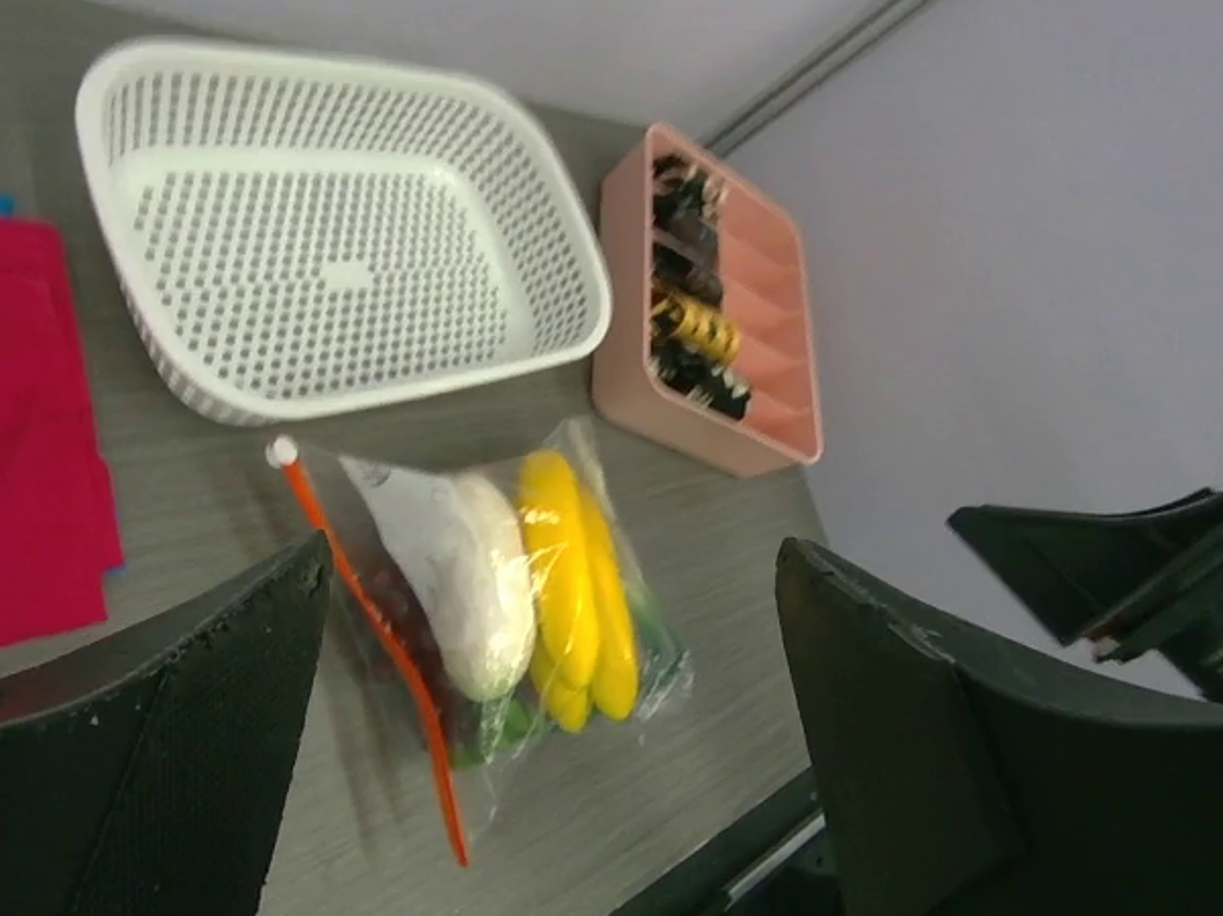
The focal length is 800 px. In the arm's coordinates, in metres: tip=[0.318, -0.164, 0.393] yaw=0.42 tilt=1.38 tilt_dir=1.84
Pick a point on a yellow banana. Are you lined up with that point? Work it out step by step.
Yellow banana: at (548, 487)
Spot straight below the gripper: (127, 727)
Offset right in the picture ≈ 0.180 m
Offset up in the picture ≈ 0.142 m
Picture right, in the arm's axes = (cos(yaw), sin(yaw)) = (cos(0.42), sin(0.42)) = (0.913, 0.408)
Picture up, in the arm's axes = (-sin(yaw), cos(yaw)) = (-0.408, 0.913)
Move = offset right * picture right + offset up * picture up = 0.180 * (0.913, 0.408) + 0.142 * (-0.408, 0.913) = (0.106, 0.203) m
Goal = tip + move = (0.318, -0.164) + (0.106, 0.203) = (0.424, 0.039) m
Distance to move = sqrt(0.106^2 + 0.203^2) = 0.229 m
Lined up (within 0.02 m)? 0.229 >= 0.02, so no
